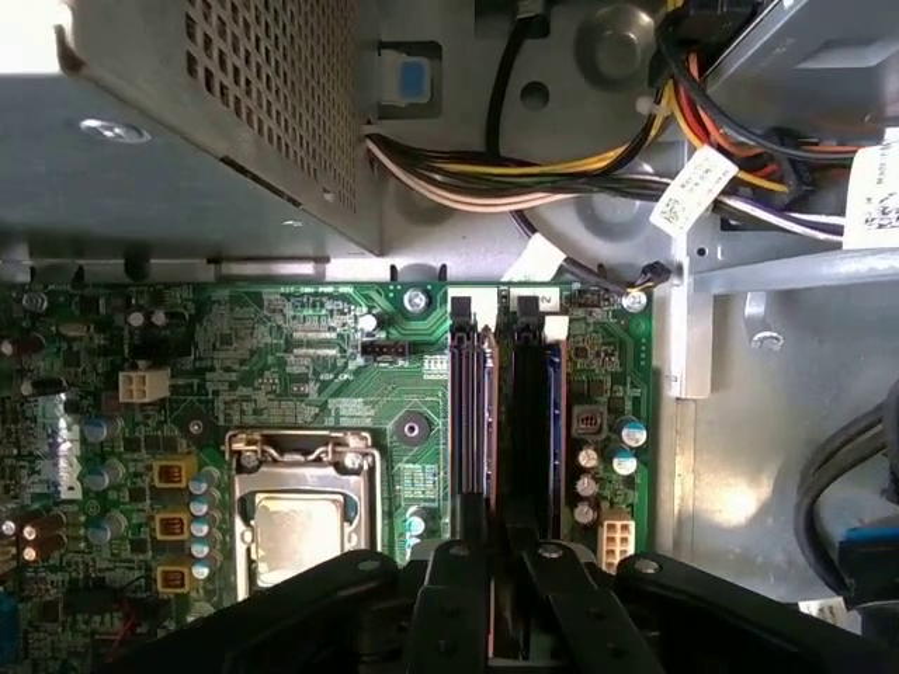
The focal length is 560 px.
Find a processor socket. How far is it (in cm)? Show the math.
Location: (306, 485)
Endpoints: (233, 515), (380, 504)
Size in the image = √((380 - 233)² + (515 - 504)²) = 147 px
Actual size ≈ 5.0 cm
Distance = focal length × actual size / size in the image = 560 × 5.0 / 147 = 19.0 cm
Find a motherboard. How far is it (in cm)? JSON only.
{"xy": [207, 441], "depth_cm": 19.1}
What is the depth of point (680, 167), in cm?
18.5
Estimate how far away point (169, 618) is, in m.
0.195
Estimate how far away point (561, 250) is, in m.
0.191
